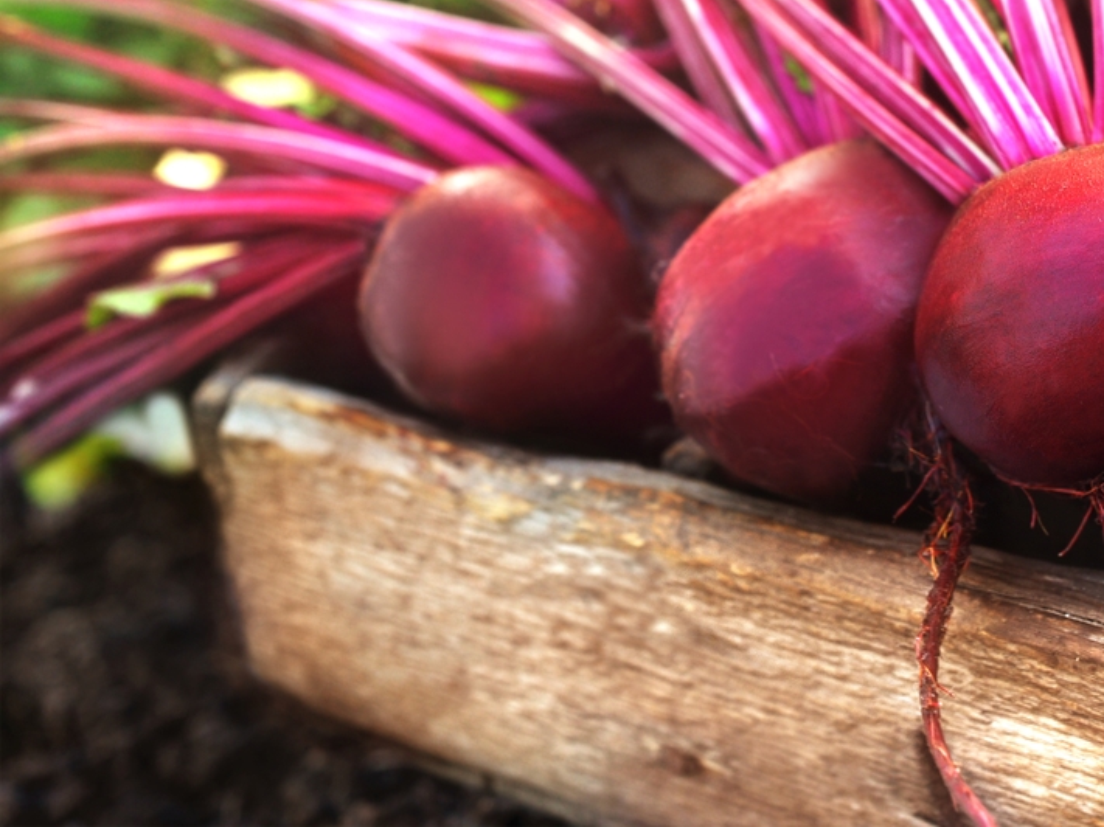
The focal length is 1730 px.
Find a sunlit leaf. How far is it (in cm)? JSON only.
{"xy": [145, 300], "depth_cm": 49.8}
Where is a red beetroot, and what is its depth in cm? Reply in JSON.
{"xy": [1093, 314], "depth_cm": 34.5}
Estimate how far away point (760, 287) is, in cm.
39.5
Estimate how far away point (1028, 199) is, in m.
0.364
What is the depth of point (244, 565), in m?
0.545
